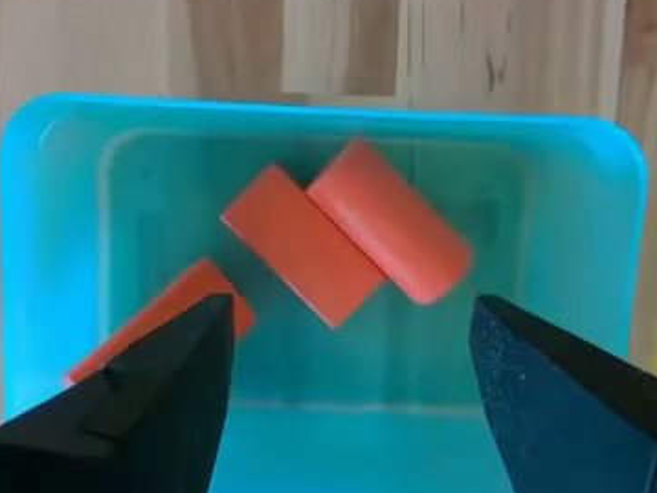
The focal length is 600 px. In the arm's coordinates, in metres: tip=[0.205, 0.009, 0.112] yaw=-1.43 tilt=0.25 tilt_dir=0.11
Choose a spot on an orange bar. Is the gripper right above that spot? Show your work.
Orange bar: at (360, 191)
Going straight down, the gripper lands at: (336, 244)
Error right in the picture ≈ 0.009 m
Error up in the picture ≈ 0.019 m
Picture right, in the arm's axes = (cos(yaw), sin(yaw)) = (cos(-1.43), sin(-1.43)) = (0.140, -0.990)
Picture up, in the arm's axes = (-sin(yaw), cos(yaw)) = (0.990, 0.140)
Move = error right * picture right + error up * picture up = 0.009 * (0.140, -0.990) + 0.019 * (0.990, 0.140) = (0.020, -0.006) m
Target = tip + move = (0.205, 0.009) + (0.020, -0.006) = (0.225, 0.003) m
Distance to move = sqrt(0.020^2 + (-0.006)^2) = 0.021 m
Lined up (within 0.02 m)? 0.021 >= 0.02, so no
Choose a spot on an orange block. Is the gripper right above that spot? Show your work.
Orange block: at (274, 217)
Going straight down, the gripper lands at: (336, 244)
Error right in the picture ≈ -0.022 m
Error up in the picture ≈ 0.010 m
Picture right, in the arm's axes = (cos(yaw), sin(yaw)) = (cos(-1.43), sin(-1.43)) = (0.140, -0.990)
Picture up, in the arm's axes = (-sin(yaw), cos(yaw)) = (0.990, 0.140)
Move = error right * picture right + error up * picture up = -0.022 * (0.140, -0.990) + 0.010 * (0.990, 0.140) = (0.007, 0.023) m
Target = tip + move = (0.205, 0.009) + (0.007, 0.023) = (0.212, 0.032) m
Distance to move = sqrt(0.007^2 + 0.023^2) = 0.024 m
Lined up (within 0.02 m)? 0.024 >= 0.02, so no
